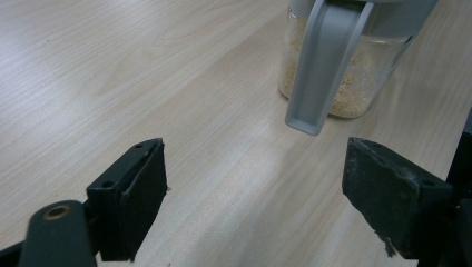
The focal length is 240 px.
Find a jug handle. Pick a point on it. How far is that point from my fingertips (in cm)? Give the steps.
Where the fingertips would meet: pixel (256, 149), depth ≈ 11.4 cm
Jug handle: pixel (338, 18), depth ≈ 10.5 cm
Forward = object depth - fingertip depth = 10.5 - 11.4 = -0.9 cm
Right of the fingertips ≈ 3.5 cm
Down from the fingertips ≈ -5.8 cm
Distance = sqrt(forward^2 + right^2 + down^2) = sqrt((-0.9)^2 + 3.5^2 + (-5.8)^2) = 6.8 cm
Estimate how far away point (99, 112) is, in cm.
19.0
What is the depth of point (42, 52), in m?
0.24
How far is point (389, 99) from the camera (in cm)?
19.0
